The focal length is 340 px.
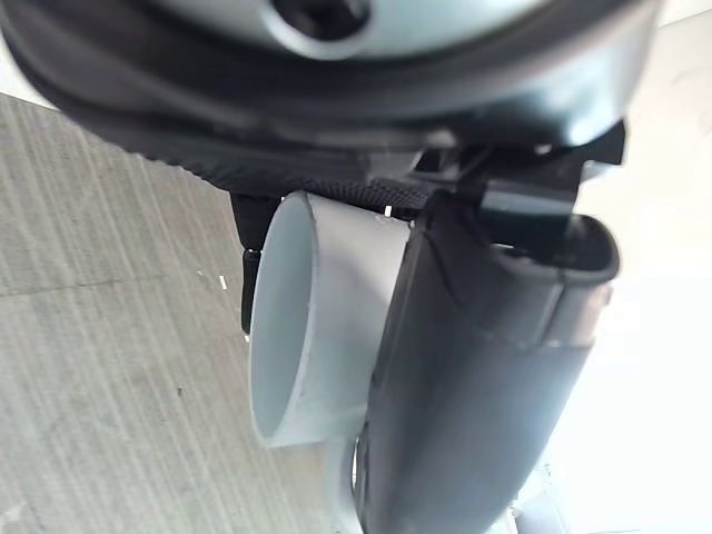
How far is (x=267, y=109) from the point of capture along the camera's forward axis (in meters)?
0.048

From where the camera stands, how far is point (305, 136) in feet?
0.167

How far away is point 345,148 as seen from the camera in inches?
2.12

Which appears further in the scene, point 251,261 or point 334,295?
point 251,261

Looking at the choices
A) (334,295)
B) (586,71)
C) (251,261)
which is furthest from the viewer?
(251,261)

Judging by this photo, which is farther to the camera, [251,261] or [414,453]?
[251,261]

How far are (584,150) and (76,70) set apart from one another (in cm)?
8.1

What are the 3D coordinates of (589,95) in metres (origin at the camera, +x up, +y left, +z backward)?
(0.028, -0.034, -0.052)

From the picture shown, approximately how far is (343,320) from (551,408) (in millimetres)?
50

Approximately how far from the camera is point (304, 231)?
4.70 inches

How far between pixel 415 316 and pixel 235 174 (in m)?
0.062

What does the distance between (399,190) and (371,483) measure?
3.29 inches

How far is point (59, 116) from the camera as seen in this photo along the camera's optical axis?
69.6 cm

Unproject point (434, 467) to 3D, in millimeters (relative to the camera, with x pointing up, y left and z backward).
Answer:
(-38, -13, -67)

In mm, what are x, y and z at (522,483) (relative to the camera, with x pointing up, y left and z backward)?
(-42, -32, -70)

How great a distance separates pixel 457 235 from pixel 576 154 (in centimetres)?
2.9

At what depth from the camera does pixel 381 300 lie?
0.092 metres

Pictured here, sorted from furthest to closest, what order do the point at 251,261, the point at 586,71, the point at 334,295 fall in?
1. the point at 251,261
2. the point at 334,295
3. the point at 586,71

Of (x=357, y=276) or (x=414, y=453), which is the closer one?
(x=414, y=453)

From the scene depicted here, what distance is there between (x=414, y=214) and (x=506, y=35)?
8.5 centimetres

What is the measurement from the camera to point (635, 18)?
0.045m

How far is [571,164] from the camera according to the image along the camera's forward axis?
0.200 feet

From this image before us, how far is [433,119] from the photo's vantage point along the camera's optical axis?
51mm
